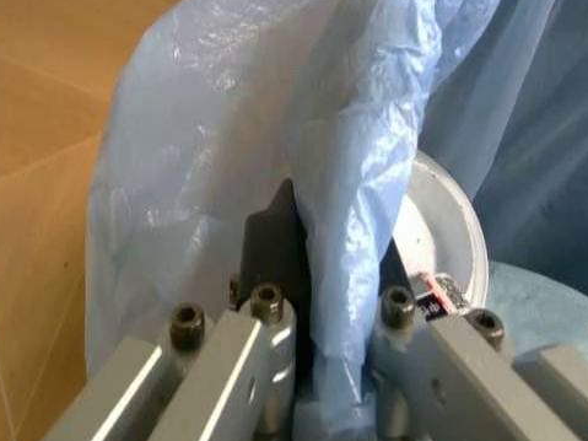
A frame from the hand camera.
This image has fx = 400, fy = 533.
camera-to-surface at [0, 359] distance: 363 mm
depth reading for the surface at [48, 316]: 384 mm
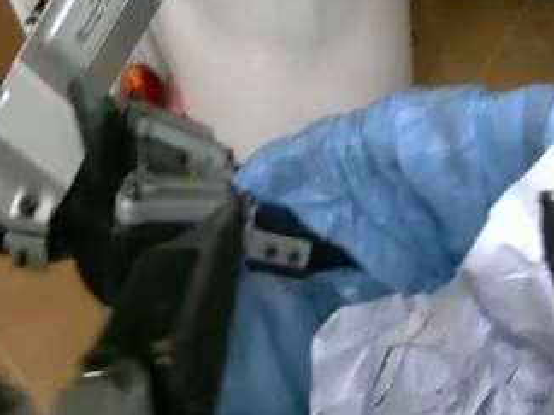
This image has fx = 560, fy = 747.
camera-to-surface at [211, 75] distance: 695 mm
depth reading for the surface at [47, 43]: 273 mm
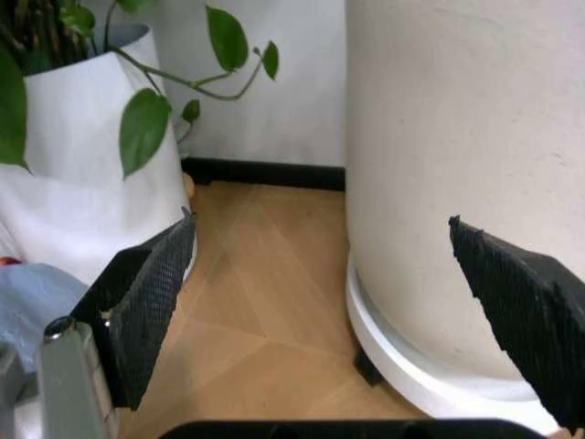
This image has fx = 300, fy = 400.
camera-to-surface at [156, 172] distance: 567 mm
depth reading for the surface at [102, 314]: 71 mm
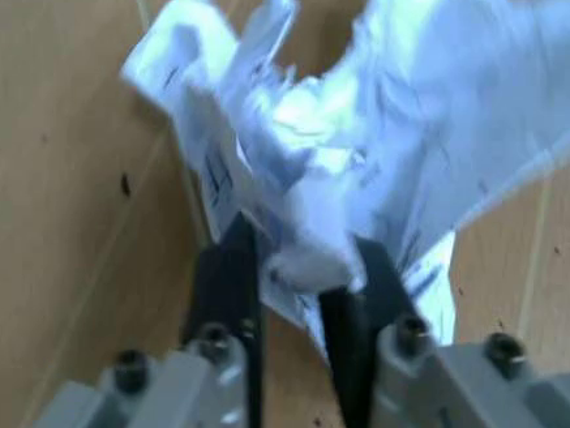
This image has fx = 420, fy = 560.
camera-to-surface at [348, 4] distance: 194 mm
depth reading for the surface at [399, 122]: 144 mm
